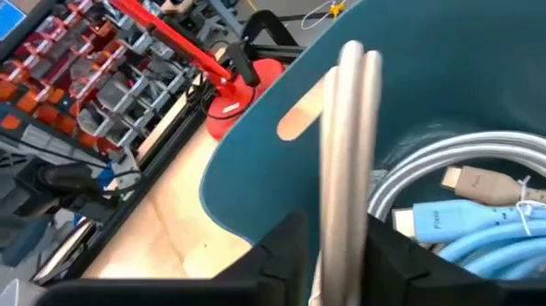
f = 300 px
- How far left/right, up/down and in/out from the fingertips is the teal bin at pixel <486, 56> in cm? Answer in JSON. Count right and up and forward as positive.
- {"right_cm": 10.0, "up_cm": 5.6, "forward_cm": 8.6}
